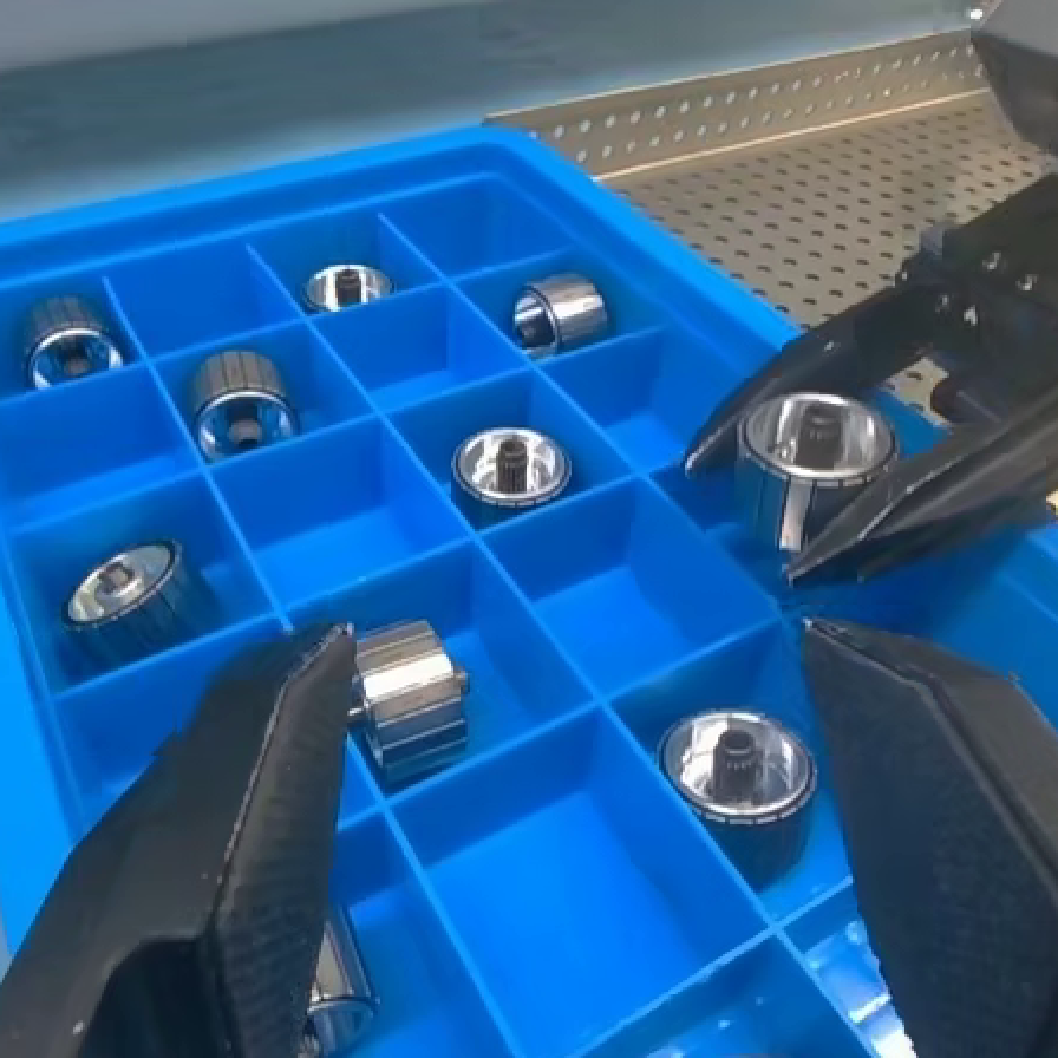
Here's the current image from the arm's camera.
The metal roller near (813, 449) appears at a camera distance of 22.2cm.
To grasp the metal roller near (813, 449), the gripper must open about 3.9cm.
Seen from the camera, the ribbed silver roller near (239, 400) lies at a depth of 27.5cm.
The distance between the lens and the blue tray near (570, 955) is 19.2cm.
